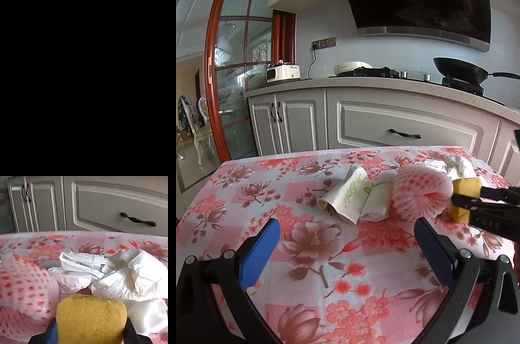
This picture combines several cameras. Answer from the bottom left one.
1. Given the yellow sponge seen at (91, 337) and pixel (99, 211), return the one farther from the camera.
Pixel (99, 211)
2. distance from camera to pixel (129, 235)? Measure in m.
0.35 meters
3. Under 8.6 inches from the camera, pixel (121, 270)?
Yes
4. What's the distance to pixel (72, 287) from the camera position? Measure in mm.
152 millimeters
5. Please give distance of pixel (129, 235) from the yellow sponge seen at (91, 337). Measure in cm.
29 centimeters
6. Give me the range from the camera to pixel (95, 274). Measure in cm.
17 centimeters
